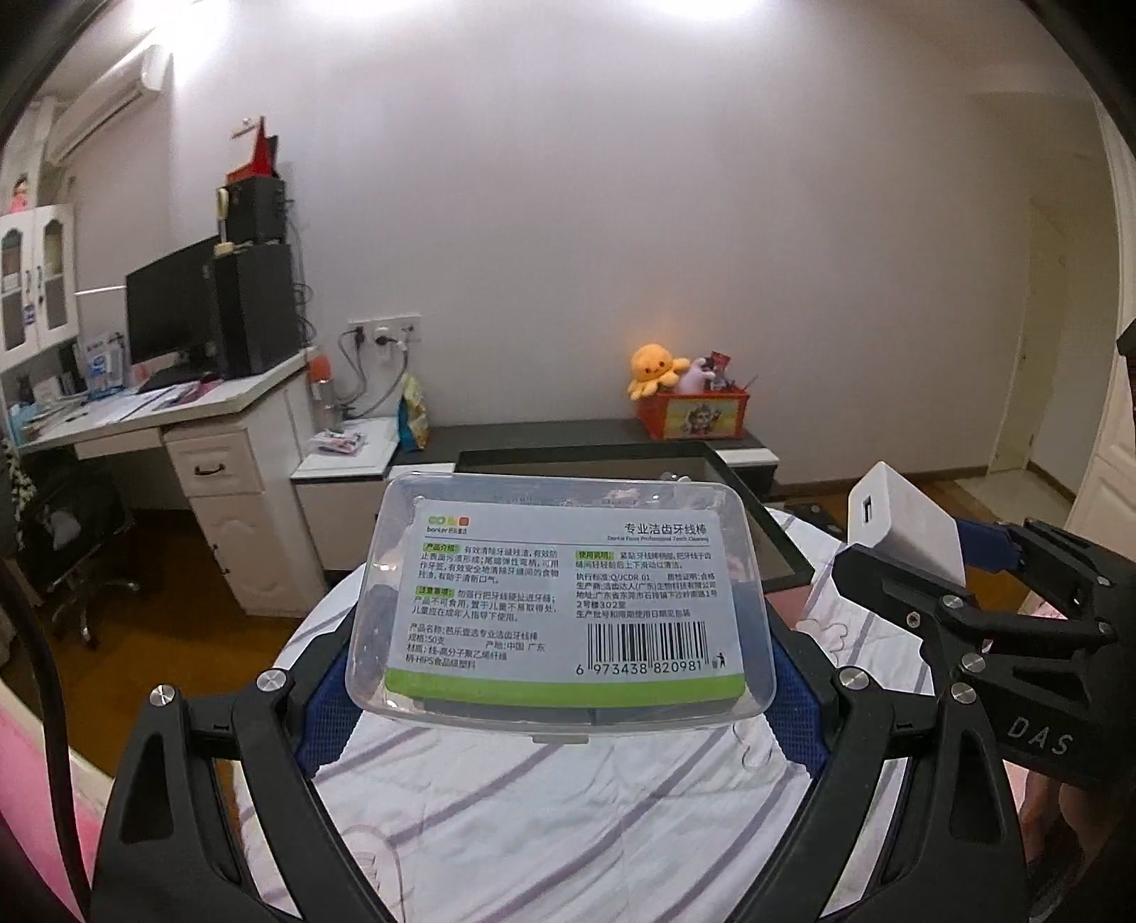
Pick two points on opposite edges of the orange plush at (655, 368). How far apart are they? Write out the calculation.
Physical size ≈ 13.4 cm
Edges: (646, 345), (662, 386)
Size in the image = √((662 - 646)² + (386 - 345)²) = 44 px
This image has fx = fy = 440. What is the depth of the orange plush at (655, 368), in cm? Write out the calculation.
Depth = focal length × physical size / size in the image = 440 × 13.4 / 44 = 134.0 cm
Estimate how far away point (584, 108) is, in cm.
100.9
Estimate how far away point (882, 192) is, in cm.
115.2
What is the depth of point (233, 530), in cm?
94.5
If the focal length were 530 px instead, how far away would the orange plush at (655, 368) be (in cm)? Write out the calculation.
Depth = focal length × physical size / size in the image = 530 × 13.4 / 44 = 161.4 cm
